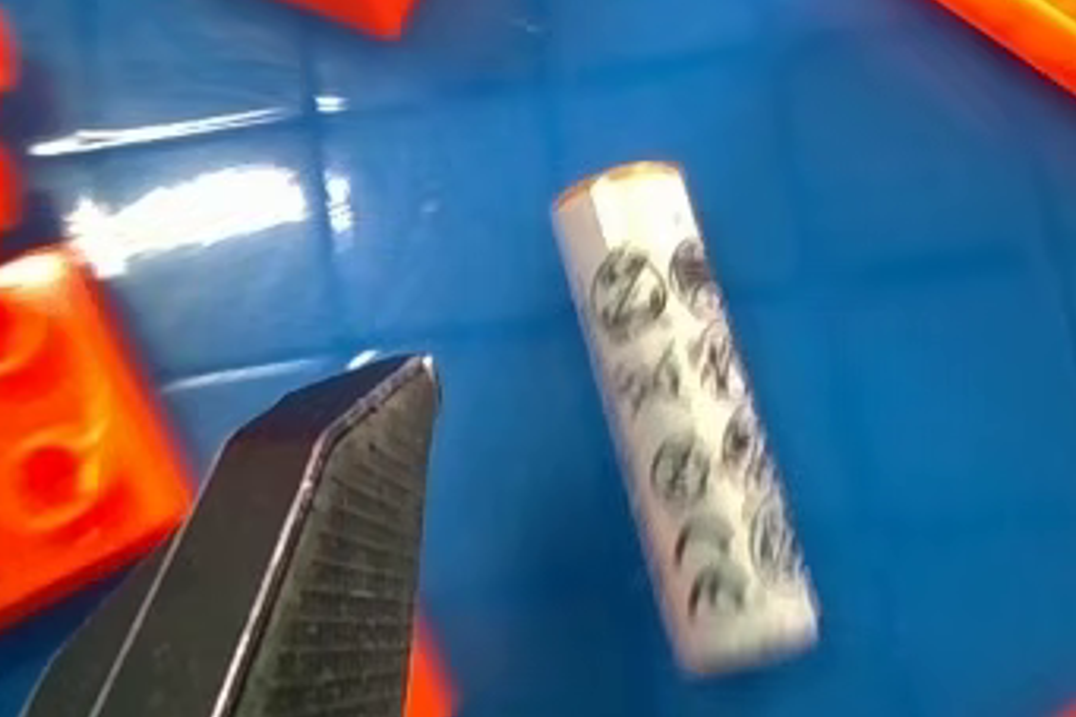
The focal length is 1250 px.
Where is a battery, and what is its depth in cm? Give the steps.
Position in the image: (686, 415)
Opposite edges: (616, 170), (755, 665)
Size in pixels = √((755 − 616)² + (665 − 170)²) = 514 px
Physical size ≈ 4.9 cm
Depth = focal length × physical size / size in pixels = 1250 × 4.9 / 514 = 11.9 cm
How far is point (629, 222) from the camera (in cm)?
12.2
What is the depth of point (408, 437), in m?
0.095
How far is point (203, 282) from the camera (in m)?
0.131
